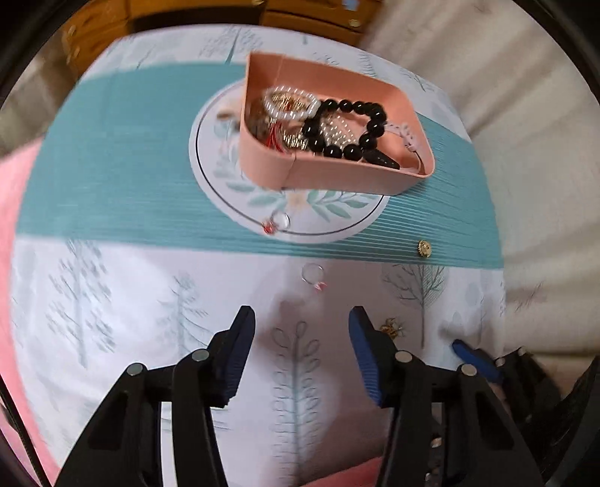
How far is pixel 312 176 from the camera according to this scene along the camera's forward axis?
0.17 meters

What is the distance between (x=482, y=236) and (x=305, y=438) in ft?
1.08

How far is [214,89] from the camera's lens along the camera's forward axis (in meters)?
0.18

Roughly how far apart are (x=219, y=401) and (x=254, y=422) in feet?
0.37

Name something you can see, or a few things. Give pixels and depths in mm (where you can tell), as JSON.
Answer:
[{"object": "clear ring", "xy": [279, 221]}, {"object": "black bead bracelet", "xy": [348, 127]}, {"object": "gold flower brooch", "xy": [391, 326], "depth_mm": 187}, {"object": "gold bead", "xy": [425, 247], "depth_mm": 207}, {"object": "pink tray", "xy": [337, 180], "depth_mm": 175}]

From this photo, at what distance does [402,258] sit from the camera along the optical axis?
0.665 ft

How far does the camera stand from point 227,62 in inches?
7.72

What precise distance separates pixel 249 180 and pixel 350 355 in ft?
0.54

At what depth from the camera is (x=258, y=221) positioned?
0.568 ft

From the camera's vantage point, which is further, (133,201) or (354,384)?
(354,384)

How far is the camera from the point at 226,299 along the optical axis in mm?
157

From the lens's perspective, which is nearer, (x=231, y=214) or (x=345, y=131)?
(x=231, y=214)

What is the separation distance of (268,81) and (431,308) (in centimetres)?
28.8

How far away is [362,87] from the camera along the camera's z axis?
0.20 metres

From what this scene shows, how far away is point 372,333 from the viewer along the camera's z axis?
89mm

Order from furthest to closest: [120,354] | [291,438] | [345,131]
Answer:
1. [345,131]
2. [291,438]
3. [120,354]

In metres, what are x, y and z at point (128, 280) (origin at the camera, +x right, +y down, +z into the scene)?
(-0.128, 0.020, 0.138)

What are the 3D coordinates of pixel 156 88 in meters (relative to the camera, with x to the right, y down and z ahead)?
(-0.156, -0.182, 0.168)
